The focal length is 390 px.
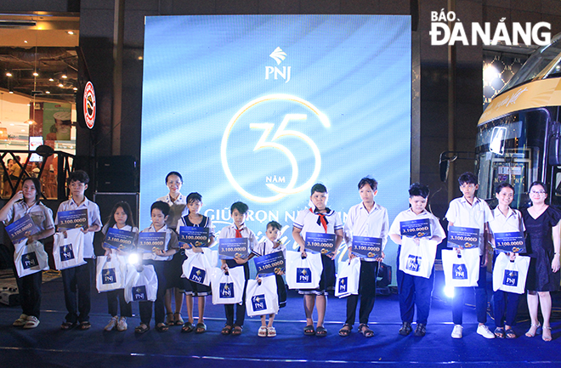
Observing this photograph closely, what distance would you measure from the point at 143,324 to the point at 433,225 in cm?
309

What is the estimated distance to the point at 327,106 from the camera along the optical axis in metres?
6.09

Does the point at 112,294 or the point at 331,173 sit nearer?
the point at 112,294

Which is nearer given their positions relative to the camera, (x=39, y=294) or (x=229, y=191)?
(x=39, y=294)

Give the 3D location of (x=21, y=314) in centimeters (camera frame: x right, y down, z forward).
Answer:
(-284, 144, 426)

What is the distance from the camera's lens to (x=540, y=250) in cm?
387

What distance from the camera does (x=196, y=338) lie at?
3.76m

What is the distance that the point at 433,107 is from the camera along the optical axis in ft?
24.9

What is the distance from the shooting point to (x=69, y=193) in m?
7.68

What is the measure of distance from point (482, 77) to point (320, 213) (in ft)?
19.2

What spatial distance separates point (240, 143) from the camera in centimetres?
610

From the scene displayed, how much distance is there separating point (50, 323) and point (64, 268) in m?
0.74

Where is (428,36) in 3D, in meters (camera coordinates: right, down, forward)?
(2.91, -2.89, 7.61)

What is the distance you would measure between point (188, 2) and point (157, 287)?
5.64m

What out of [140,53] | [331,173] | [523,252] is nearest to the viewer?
[523,252]

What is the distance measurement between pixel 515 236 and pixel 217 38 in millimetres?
4978

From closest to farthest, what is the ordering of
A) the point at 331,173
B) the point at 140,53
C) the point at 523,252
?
the point at 523,252, the point at 331,173, the point at 140,53

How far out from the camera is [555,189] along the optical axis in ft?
14.2

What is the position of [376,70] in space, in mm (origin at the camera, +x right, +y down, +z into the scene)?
(1503, -1790, 6090)

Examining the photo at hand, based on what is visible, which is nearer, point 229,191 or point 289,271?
point 289,271

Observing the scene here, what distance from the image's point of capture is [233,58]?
243 inches

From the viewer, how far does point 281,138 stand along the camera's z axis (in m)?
6.06

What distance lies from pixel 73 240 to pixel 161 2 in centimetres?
523
